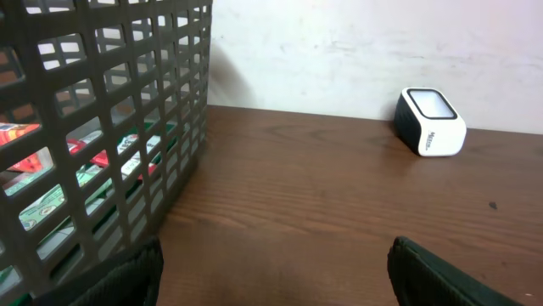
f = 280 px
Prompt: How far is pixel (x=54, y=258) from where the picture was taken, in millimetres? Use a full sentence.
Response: Seen from the camera, pixel (x=54, y=258) lies at a depth of 143 millimetres.

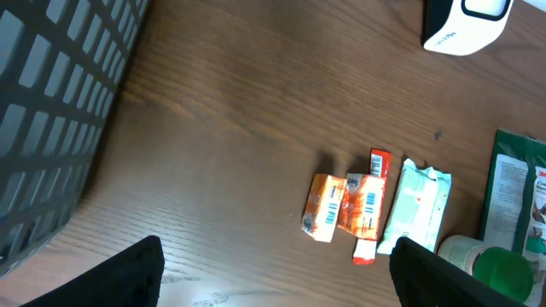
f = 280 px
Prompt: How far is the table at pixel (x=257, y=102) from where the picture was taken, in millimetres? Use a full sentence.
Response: Seen from the camera, the table at pixel (x=257, y=102) lies at a depth of 352 millimetres.

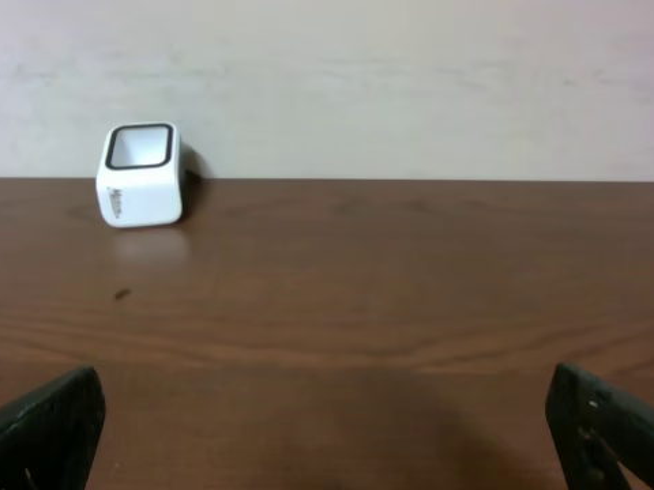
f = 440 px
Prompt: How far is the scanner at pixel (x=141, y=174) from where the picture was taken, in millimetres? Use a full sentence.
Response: Seen from the camera, the scanner at pixel (x=141, y=174) lies at a depth of 475 millimetres.

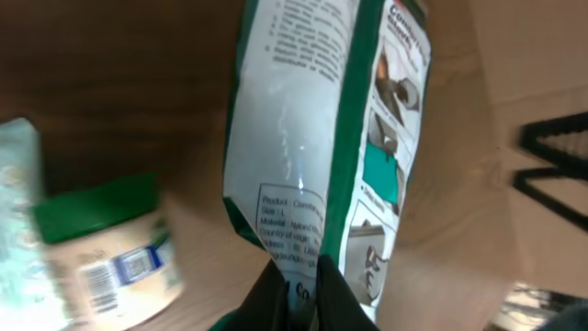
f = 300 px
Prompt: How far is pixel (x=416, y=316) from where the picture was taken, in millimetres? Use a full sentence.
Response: Seen from the camera, pixel (x=416, y=316) lies at a depth of 424 millimetres.

